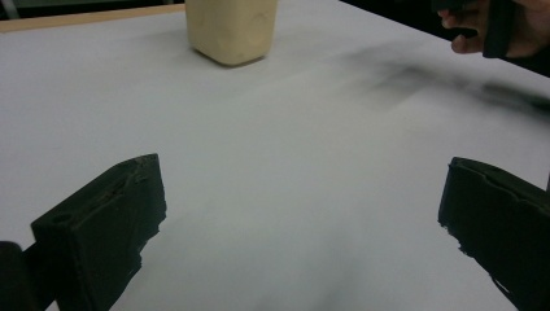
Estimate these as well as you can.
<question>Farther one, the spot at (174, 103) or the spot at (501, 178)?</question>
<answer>The spot at (174, 103)</answer>
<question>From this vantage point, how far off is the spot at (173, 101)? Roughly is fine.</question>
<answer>10 inches</answer>
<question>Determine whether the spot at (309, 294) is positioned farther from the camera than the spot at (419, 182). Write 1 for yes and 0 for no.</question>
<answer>0</answer>
